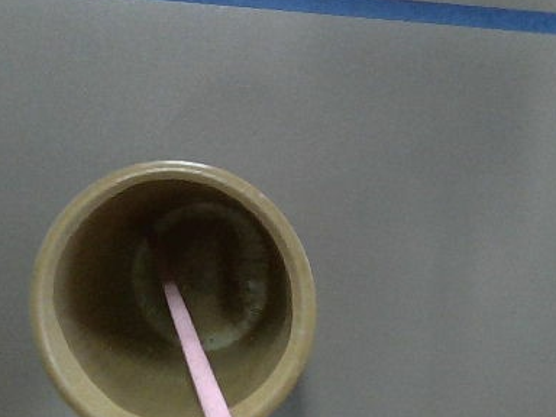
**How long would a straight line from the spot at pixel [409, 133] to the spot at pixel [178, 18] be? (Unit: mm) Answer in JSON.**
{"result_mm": 123}

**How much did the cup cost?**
Can't tell from a photo

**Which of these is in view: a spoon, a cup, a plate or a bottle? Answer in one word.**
Cup

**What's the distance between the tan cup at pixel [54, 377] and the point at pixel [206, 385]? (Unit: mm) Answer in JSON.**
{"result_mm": 44}

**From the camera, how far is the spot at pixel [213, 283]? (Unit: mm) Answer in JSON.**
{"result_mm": 311}

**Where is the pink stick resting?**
Inside the tan cup

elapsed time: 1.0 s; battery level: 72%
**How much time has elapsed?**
The elapsed time is 1.0 s.

